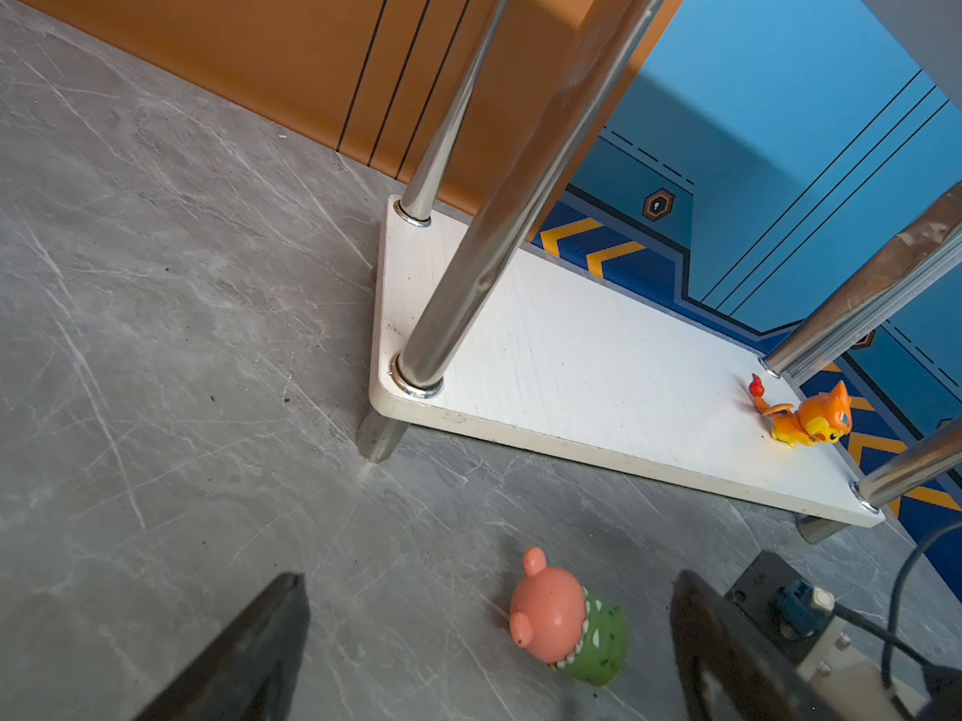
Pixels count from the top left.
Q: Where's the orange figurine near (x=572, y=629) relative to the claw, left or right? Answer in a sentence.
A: To reach the orange figurine near (x=572, y=629), the hand has to go right.
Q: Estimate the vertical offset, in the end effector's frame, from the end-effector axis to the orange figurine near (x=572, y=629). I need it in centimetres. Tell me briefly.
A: Move the gripper 13.7 cm down.
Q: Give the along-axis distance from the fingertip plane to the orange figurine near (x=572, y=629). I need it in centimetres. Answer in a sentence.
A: Counting only the direction the gripper points, the orange figurine near (x=572, y=629) is ahead of the jaw tips by 8.1 cm.
